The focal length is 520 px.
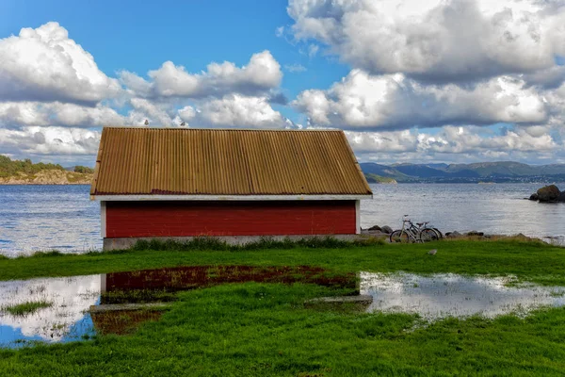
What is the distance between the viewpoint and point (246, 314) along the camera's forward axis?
1127cm

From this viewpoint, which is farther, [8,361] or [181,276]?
[181,276]

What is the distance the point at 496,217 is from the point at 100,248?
51.0 metres

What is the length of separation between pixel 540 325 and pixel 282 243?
14.2m

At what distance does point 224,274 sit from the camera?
16.5 meters

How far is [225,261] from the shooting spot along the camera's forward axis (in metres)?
19.5

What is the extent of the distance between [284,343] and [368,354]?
1.50 meters

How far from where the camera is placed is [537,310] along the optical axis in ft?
38.1

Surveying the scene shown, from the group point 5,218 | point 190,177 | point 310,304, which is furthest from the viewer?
point 5,218

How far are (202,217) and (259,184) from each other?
9.99ft

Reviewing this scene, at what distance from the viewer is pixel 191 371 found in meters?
7.98

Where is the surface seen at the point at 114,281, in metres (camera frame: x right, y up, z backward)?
(-5.10, -2.82, -15.76)

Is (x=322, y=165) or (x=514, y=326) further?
(x=322, y=165)

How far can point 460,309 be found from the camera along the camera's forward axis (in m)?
11.9

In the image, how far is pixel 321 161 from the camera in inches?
1049

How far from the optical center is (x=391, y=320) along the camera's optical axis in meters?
10.8

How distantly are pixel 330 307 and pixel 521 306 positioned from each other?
4.43m

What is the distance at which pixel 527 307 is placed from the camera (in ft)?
39.3

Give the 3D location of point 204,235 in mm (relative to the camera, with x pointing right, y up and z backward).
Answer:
(-3500, -2100, -23391)

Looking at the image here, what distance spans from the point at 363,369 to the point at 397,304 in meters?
4.66

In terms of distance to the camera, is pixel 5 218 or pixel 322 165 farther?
pixel 5 218

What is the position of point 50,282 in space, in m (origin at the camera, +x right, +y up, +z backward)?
(-7.17, -2.90, -16.05)

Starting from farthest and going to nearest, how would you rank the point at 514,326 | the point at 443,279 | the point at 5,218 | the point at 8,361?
the point at 5,218 → the point at 443,279 → the point at 514,326 → the point at 8,361
